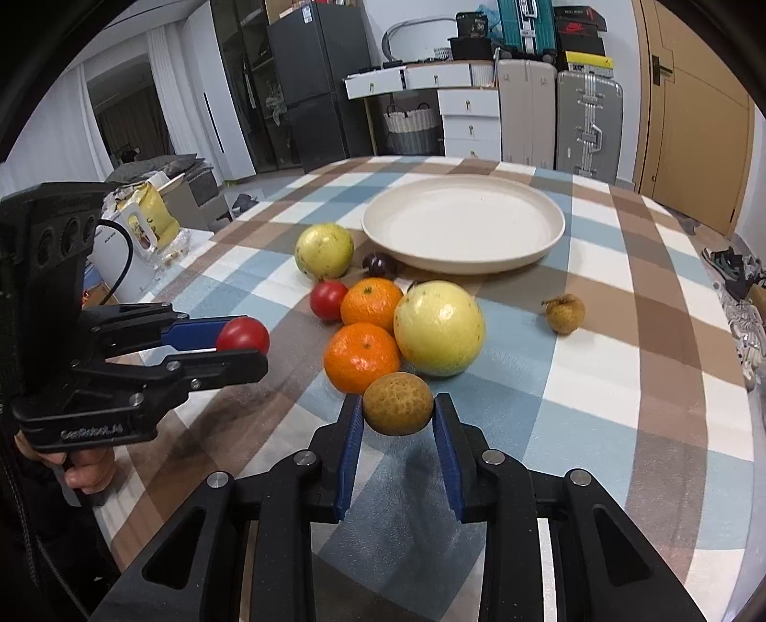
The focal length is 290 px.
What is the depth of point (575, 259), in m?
0.227
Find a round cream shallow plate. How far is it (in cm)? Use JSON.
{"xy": [450, 223], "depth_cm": 28.5}
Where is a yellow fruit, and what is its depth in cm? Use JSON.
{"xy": [440, 331], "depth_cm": 13.7}
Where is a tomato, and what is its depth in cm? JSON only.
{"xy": [243, 333], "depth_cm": 13.8}
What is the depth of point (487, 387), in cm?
16.0
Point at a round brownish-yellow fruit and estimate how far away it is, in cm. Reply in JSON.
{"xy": [397, 402], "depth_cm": 11.2}
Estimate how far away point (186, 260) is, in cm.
36.9
